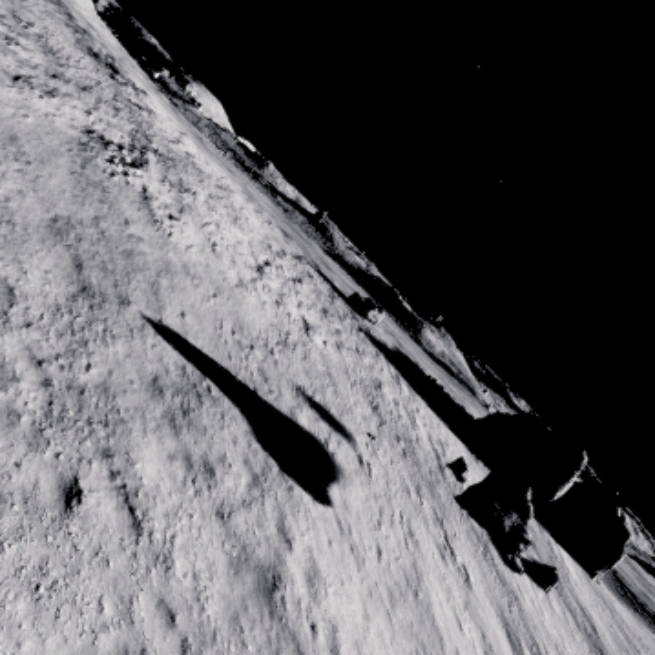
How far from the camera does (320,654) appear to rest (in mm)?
10467

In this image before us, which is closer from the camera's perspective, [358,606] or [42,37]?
[358,606]

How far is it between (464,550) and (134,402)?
1721 centimetres

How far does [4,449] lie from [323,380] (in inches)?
586

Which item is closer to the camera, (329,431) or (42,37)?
(329,431)

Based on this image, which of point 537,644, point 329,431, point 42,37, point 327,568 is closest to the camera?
point 327,568

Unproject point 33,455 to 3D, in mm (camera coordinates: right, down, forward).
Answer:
(-3648, 1584, 8010)

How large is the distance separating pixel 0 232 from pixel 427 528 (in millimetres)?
16387

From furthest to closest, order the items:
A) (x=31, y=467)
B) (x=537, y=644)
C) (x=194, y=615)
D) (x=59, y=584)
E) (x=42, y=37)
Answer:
(x=537, y=644)
(x=42, y=37)
(x=194, y=615)
(x=31, y=467)
(x=59, y=584)

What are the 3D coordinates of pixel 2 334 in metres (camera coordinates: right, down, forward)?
(-4.62, 0.07, 9.09)

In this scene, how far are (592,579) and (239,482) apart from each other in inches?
2069

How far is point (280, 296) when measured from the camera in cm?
2468

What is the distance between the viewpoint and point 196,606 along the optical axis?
866 cm

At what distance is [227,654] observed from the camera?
8577mm

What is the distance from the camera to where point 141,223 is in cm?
1680

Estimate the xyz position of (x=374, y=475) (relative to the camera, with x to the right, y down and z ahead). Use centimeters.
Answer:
(171, 491, 1988)

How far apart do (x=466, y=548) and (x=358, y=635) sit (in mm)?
13219

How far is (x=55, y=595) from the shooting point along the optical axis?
693 centimetres

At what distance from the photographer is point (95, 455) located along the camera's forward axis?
899cm

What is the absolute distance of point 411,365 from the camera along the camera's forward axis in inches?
1780

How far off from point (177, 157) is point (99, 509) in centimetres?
2034

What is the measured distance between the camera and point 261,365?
57.9 ft
